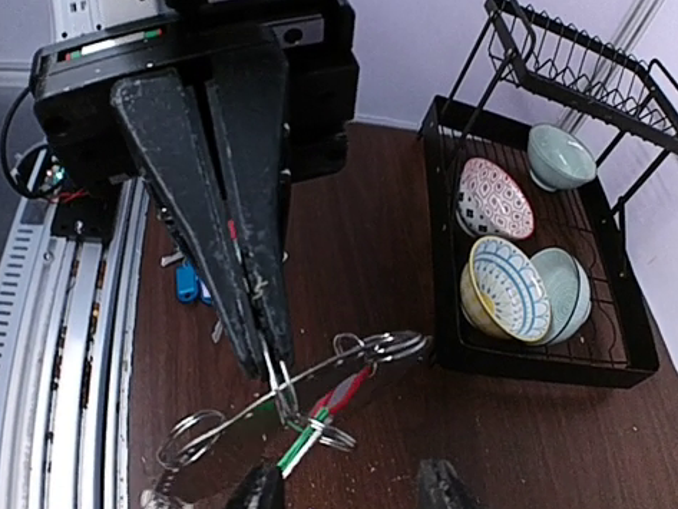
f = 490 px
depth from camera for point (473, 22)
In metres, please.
0.649 m
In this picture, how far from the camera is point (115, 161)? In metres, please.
0.148 m
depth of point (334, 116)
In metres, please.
0.161 m
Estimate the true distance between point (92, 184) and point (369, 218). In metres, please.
0.459 m
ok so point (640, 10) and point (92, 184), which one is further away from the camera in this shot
point (640, 10)
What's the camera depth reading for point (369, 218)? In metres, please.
0.592 m
